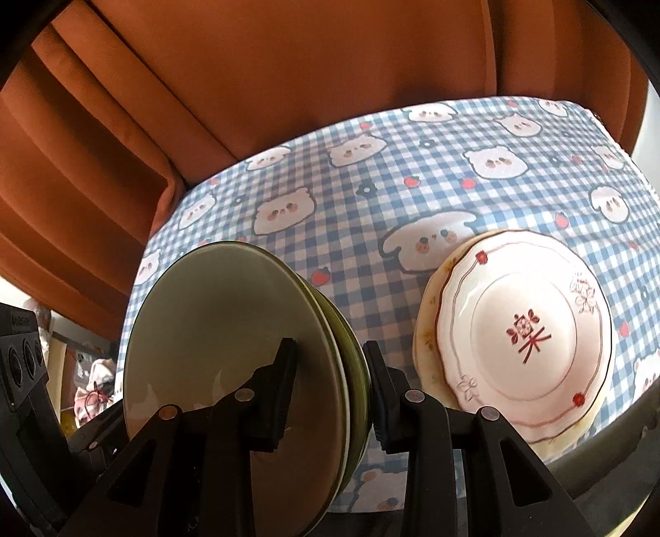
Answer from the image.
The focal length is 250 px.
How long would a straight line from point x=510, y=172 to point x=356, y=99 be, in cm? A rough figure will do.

Roughly 31cm in a straight line.

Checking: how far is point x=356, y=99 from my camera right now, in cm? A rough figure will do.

The depth is 39cm.

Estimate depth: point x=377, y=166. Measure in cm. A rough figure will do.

It's about 34cm away.

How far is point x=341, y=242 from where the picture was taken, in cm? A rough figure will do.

30cm.

